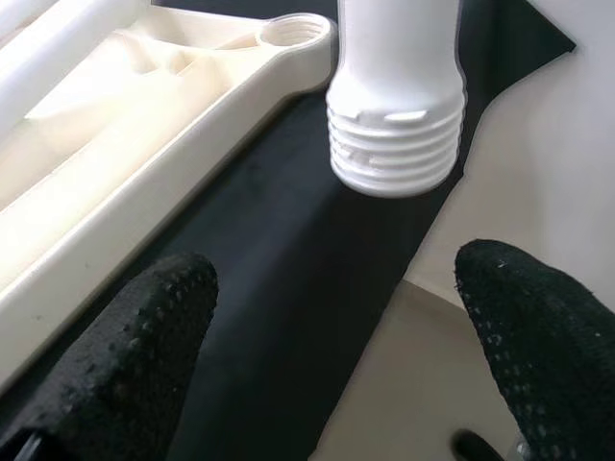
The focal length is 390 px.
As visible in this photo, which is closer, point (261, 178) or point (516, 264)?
point (516, 264)

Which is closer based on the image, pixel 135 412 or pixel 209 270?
pixel 135 412

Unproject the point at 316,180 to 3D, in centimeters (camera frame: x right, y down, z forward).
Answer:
(0.4, -2.7, 20.6)

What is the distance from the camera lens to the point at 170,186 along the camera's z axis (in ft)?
0.640

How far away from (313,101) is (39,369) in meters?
0.202

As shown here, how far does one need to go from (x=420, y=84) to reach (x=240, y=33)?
0.205 meters

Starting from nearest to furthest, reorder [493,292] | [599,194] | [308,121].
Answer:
[493,292] → [308,121] → [599,194]

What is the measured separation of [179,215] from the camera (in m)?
0.203

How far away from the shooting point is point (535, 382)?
0.070m

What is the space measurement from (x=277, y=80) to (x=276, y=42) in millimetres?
58

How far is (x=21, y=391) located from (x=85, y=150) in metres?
0.114

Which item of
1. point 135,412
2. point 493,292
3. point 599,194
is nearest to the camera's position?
point 135,412

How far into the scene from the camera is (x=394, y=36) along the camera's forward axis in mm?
123

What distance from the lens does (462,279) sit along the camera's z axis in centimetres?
9.7

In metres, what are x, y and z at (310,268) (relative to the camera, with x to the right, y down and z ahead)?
(0.001, 0.017, 0.184)

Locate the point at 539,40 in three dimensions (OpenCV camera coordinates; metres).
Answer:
(0.205, -0.170, 0.343)

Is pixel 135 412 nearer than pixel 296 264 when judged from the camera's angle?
Yes

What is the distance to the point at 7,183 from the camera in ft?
0.720

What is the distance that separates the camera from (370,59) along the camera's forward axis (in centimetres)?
12.9

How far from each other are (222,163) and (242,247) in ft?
0.200

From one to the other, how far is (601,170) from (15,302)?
1.784ft

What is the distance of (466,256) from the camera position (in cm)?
9.6

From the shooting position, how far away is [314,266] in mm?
186
